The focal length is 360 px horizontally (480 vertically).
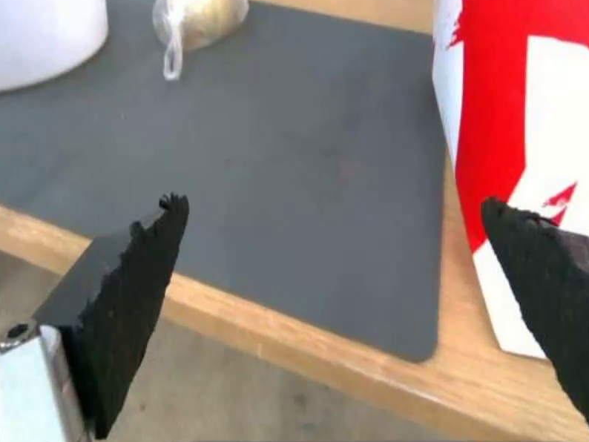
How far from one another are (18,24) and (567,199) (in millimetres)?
461

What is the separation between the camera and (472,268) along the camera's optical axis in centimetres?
27.0

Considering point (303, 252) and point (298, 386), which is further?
point (298, 386)

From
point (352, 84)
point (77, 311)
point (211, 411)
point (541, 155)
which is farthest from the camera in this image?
point (211, 411)

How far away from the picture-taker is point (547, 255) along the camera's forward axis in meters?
0.090

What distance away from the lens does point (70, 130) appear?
0.362m

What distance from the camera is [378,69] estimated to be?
44.7cm

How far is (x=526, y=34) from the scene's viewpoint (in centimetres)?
17.8

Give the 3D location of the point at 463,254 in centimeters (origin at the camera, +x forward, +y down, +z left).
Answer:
(27.8, 2.0, -13.2)

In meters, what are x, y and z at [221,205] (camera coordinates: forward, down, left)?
(0.303, -0.009, 0.060)

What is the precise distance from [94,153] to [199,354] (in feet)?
2.901

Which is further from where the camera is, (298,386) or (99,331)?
(298,386)

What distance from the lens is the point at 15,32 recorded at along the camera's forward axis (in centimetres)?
35.3

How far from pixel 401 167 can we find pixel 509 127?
5.45 inches

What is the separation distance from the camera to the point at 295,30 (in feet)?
1.679

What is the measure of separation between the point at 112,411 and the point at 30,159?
326 millimetres

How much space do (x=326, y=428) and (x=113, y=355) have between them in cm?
102.9

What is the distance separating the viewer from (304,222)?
0.961ft

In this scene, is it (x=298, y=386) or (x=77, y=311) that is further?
(x=298, y=386)

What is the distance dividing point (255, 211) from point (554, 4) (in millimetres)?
218

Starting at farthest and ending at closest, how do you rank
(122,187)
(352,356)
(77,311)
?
(122,187), (352,356), (77,311)

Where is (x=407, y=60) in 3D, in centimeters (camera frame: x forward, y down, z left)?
(46.2, -15.7, -14.8)

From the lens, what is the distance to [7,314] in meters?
1.182
